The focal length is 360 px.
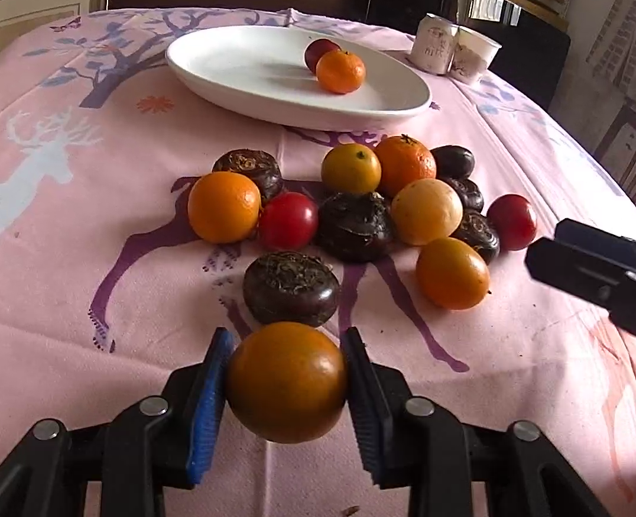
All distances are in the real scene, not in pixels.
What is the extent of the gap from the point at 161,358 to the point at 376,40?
61.6cm

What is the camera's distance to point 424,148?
22.9cm

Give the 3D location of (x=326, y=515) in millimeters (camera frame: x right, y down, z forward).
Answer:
(5, 92, 107)

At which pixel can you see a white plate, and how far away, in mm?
[243, 77], 317 mm

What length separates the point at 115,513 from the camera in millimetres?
43

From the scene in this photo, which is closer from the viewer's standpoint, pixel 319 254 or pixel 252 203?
pixel 252 203

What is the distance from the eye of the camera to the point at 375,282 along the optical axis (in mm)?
188

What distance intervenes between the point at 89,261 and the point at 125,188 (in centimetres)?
5.8

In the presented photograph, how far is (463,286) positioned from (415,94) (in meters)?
0.235

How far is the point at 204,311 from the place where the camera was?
0.508ft

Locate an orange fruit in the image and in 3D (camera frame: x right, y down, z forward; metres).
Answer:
(286,382), at (-0.008, 0.033, 0.094)

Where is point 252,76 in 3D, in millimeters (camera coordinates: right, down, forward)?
(-62, -180, 323)

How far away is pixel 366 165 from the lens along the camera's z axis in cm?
20.6

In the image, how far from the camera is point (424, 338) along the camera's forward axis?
17.1 centimetres

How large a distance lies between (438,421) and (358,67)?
31.6 centimetres

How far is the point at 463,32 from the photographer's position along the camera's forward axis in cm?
44.9

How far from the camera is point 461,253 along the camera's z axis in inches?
6.73

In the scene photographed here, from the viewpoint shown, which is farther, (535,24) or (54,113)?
(535,24)

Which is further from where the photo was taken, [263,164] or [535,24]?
[535,24]
